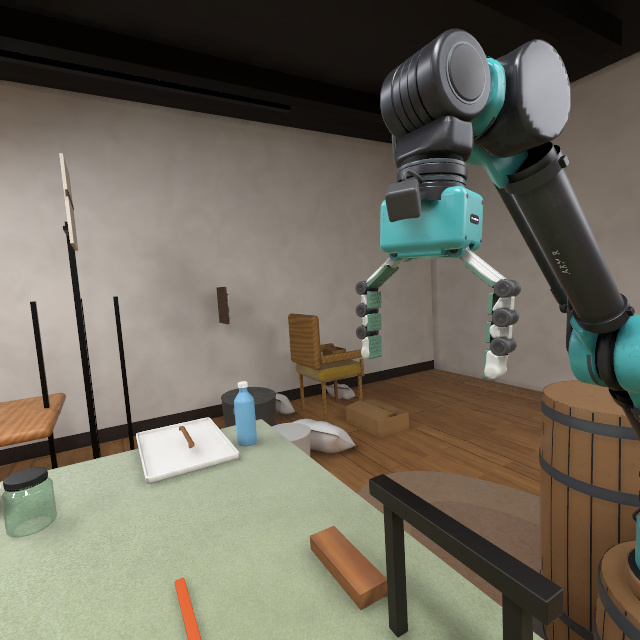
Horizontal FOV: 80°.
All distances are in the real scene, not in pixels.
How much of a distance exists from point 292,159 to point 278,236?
0.93m

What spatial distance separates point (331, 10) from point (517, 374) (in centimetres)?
417.6

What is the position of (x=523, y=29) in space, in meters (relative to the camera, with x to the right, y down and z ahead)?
(1.567, -2.236, 2.915)

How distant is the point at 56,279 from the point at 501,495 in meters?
3.95

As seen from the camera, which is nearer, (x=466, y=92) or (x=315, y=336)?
(x=466, y=92)

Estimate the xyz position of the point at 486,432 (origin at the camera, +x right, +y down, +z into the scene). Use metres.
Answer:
(1.477, 0.998, 3.359)

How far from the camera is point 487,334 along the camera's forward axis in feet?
1.04

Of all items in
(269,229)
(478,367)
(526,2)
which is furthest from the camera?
(478,367)

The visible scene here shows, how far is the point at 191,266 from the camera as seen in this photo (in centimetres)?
397.8

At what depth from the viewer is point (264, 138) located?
4296 mm

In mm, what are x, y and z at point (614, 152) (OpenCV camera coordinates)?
(2768, -1574, 3559)

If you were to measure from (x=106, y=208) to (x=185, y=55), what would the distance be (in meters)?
1.56

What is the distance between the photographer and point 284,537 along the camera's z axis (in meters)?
0.83

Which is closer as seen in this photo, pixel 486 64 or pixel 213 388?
pixel 486 64

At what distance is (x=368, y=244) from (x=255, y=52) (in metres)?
2.63

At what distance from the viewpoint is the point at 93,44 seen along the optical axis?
8.334ft

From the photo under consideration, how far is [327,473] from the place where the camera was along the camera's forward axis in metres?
1.10

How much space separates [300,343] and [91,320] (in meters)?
1.99

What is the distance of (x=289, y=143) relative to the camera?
4448 mm

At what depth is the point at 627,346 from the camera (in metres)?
0.50

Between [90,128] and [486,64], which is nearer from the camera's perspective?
[486,64]

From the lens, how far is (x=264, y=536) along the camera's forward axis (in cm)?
83.8

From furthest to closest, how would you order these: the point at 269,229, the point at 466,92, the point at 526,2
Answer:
the point at 269,229
the point at 526,2
the point at 466,92
